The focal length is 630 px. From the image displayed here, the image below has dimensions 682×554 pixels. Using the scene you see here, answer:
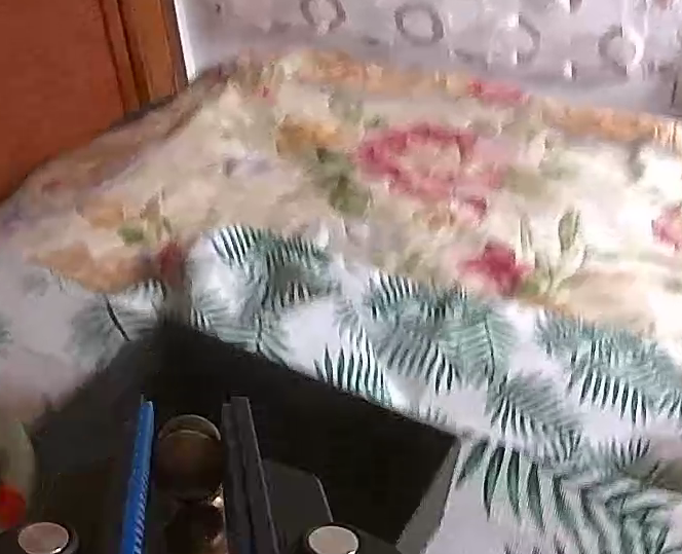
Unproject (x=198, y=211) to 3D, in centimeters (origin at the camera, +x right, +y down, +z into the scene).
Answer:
(-20.5, -9.6, 89.9)

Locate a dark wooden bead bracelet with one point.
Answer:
[191, 474]

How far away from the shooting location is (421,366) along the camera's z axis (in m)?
0.65

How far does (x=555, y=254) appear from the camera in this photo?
2.718 ft

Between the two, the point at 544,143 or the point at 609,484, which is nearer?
the point at 609,484

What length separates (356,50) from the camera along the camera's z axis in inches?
80.35

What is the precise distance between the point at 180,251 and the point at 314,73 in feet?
2.15

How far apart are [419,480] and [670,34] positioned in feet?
6.23

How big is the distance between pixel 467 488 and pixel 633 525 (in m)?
0.07

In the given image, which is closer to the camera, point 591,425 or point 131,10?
point 591,425

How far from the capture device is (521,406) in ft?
1.97

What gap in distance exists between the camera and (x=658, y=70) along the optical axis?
1.70 metres

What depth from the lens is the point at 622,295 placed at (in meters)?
0.76

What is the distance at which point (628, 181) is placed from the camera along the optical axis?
38.73 inches

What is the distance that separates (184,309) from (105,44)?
2.579ft

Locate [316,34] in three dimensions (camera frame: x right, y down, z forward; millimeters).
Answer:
(-56, -820, 2053)

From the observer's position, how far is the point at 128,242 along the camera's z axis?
810 millimetres
